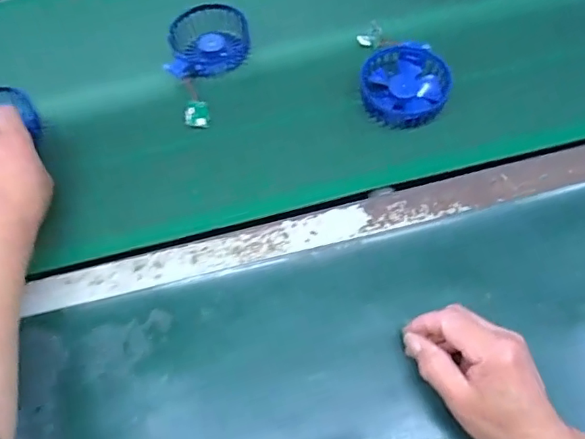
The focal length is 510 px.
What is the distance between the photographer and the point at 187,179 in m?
0.52

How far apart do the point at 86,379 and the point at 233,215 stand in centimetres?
20.6

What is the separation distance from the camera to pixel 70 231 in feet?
1.48

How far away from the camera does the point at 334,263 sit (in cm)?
44.7

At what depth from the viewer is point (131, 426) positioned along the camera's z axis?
393mm

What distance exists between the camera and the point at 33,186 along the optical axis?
1.438 ft

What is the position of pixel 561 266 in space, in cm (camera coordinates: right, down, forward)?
(23.2, 4.1, 44.4)

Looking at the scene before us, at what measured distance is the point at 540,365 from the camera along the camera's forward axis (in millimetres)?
416

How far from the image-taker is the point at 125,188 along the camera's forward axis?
491mm

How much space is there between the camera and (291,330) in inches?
16.66

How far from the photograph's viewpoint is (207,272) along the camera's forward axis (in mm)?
452

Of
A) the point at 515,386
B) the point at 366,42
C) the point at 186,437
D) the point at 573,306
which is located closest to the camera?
the point at 515,386

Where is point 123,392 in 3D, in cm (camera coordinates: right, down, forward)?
(-13.4, 13.7, 40.6)

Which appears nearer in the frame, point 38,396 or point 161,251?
point 38,396

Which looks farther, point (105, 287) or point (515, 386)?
point (105, 287)

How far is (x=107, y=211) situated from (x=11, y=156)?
0.09 m

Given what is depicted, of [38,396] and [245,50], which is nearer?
[38,396]

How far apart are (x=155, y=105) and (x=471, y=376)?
0.40 m

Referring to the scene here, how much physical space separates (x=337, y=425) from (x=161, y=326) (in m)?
0.16

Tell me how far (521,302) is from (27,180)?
428mm

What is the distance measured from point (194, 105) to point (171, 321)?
0.23 meters

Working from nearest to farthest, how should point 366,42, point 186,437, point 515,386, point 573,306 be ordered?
point 515,386 → point 186,437 → point 573,306 → point 366,42

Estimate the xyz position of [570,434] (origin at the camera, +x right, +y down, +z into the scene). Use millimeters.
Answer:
(185, 143, 342)
